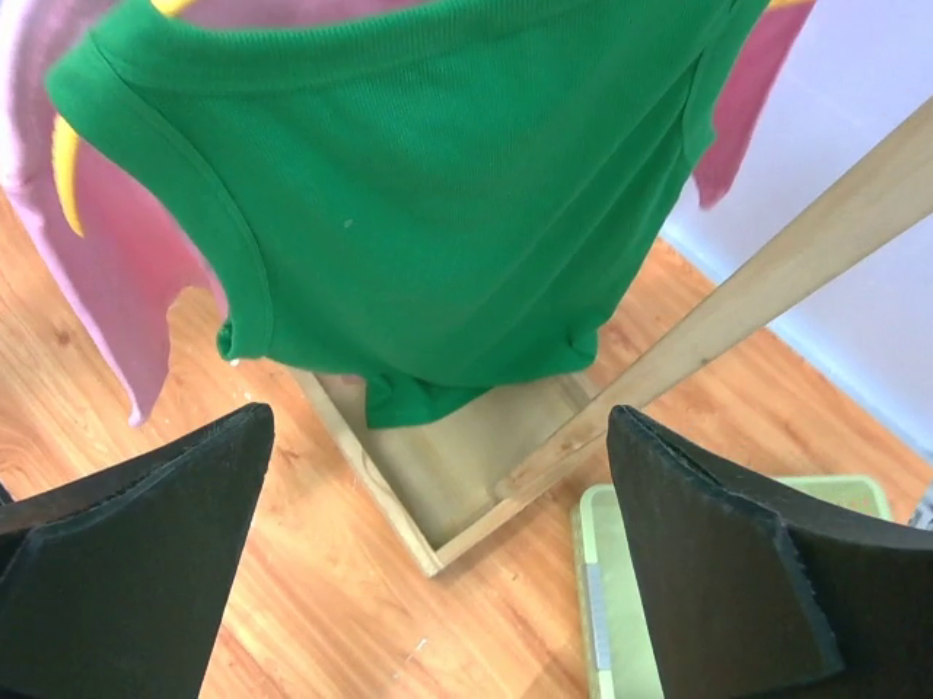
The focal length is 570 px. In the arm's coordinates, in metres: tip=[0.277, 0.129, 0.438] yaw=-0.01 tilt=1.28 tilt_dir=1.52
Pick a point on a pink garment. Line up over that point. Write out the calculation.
Pink garment: pixel (744, 98)
Where the gripper would land: (393, 546)
Offset right in the picture ≈ 0.193 m
Offset up in the picture ≈ 0.234 m
Picture right, in the arm's axes = (cos(yaw), sin(yaw)) = (cos(-0.01), sin(-0.01)) = (1.000, -0.010)
Picture up, in the arm's axes = (-sin(yaw), cos(yaw)) = (0.010, 1.000)
Move = offset right × picture right + offset up × picture up = 0.193 × (1.000, -0.010) + 0.234 × (0.010, 1.000) = (0.195, 0.232) m
Target = tip + move = (0.277, 0.129) + (0.195, 0.232) = (0.472, 0.361) m
Length of the move = √(0.195² + 0.232²) = 0.303 m
Already lined up (within 0.02 m)? 0.303 ≥ 0.02, so no
